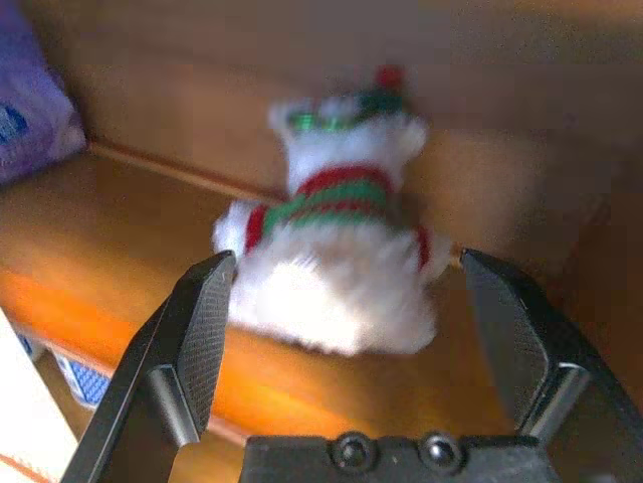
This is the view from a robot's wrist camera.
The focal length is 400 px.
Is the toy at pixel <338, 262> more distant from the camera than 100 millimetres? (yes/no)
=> yes
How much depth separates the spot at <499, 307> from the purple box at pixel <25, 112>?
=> 175 millimetres
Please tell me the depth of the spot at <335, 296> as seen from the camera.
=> 143 millimetres
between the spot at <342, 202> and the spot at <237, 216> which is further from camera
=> the spot at <237, 216>
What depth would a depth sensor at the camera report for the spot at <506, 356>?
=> 85 millimetres
